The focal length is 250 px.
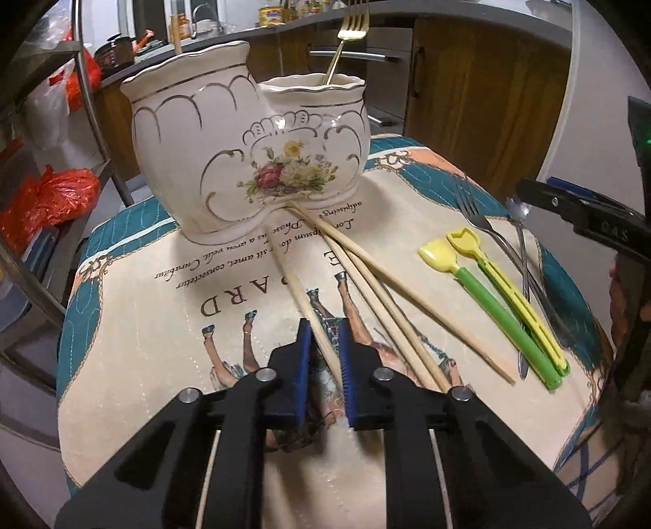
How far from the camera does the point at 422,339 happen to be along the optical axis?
125 millimetres

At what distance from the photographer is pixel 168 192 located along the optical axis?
12.7 centimetres

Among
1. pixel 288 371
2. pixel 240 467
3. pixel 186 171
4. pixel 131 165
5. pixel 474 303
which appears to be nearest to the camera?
pixel 240 467

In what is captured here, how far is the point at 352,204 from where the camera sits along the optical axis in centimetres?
20.3

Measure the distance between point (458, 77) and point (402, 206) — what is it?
1.536ft

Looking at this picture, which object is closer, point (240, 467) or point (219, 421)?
point (240, 467)

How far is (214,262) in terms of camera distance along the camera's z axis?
0.532 ft

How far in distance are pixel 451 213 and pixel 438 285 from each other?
0.083m

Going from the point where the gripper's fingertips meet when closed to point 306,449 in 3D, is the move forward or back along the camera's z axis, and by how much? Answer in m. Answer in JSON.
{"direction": "back", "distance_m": 0.040}

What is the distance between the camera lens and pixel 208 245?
0.571ft

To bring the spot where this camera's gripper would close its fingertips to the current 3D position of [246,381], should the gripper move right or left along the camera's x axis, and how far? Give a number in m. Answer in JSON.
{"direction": "left", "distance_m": 0.025}

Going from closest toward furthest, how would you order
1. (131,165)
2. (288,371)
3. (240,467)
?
1. (240,467)
2. (288,371)
3. (131,165)

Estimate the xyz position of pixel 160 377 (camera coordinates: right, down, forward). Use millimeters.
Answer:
(-90, 62, 109)

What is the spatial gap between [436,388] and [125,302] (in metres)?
0.206

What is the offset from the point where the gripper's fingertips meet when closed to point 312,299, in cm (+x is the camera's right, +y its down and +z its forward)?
(-0.5, -1.6, 1.3)

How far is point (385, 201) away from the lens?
206mm

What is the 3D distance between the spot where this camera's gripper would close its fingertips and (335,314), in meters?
0.013

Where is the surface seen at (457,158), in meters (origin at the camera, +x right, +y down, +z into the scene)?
(0.325, -0.260, 0.501)

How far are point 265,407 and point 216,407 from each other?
0.057ft

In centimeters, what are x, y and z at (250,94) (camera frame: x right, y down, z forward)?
(-4.2, -10.0, 11.6)

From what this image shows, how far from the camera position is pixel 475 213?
7.69 inches

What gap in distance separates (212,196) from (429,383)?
0.519ft

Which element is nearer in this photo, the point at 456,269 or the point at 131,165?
the point at 456,269

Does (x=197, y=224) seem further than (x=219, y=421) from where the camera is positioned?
Yes

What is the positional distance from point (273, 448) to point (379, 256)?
0.131 meters

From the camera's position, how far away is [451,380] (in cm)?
10.9

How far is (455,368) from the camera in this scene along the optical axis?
0.369ft
